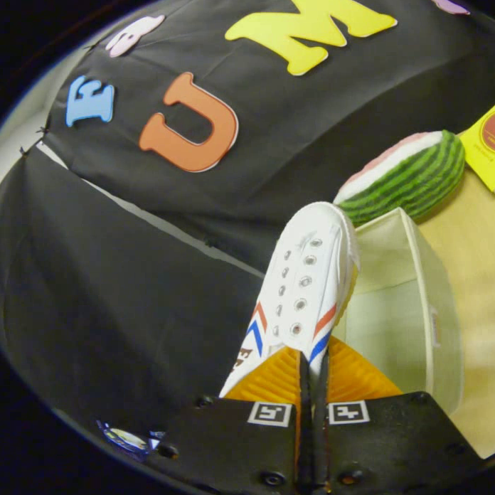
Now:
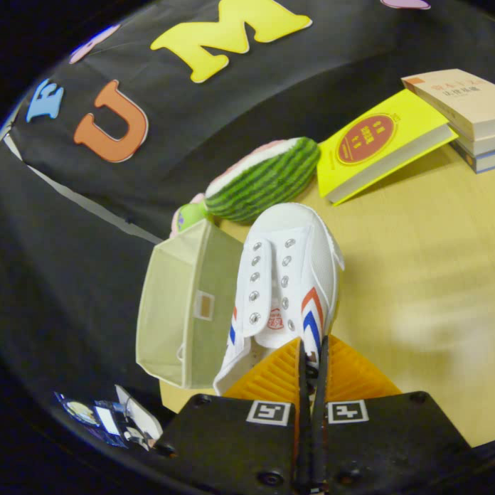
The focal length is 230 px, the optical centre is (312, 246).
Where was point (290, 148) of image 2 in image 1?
[442, 139]
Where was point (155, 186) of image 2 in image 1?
[246, 200]
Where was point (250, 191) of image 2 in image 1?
[414, 185]
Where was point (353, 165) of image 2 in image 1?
out of view
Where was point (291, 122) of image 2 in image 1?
[407, 121]
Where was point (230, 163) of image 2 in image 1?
[342, 168]
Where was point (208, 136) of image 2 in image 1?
[316, 137]
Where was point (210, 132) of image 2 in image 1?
[318, 132]
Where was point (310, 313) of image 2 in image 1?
moved
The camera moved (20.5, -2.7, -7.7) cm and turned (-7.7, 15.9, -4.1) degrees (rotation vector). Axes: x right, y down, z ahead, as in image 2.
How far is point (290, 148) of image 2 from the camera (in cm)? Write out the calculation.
Match in image 1: (442, 139)
Lens distortion: too large to triangulate
Estimated depth ≈ 41.5 cm
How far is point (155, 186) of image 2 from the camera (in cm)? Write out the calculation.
Match in image 1: (246, 200)
Lens distortion: too large to triangulate
Estimated depth ≈ 68.9 cm
